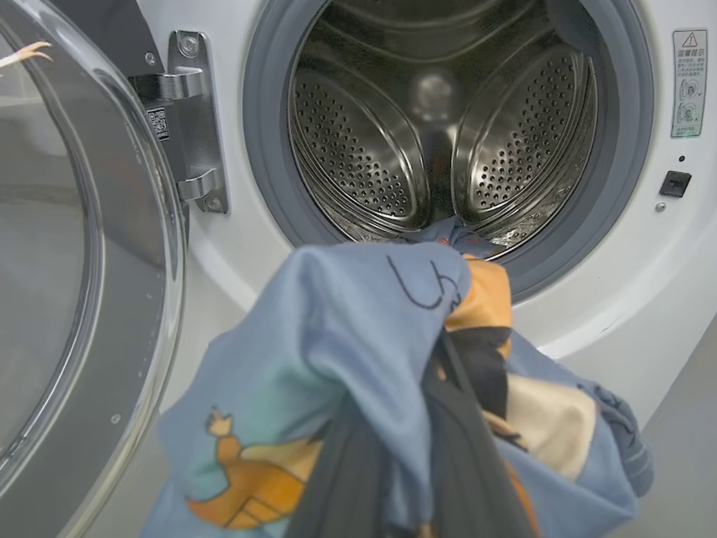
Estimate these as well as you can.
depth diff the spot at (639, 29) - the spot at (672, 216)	-69mm
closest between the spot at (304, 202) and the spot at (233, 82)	The spot at (233, 82)
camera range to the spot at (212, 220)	363mm
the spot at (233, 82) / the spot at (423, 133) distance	386mm
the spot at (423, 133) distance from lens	628mm
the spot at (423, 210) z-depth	624mm
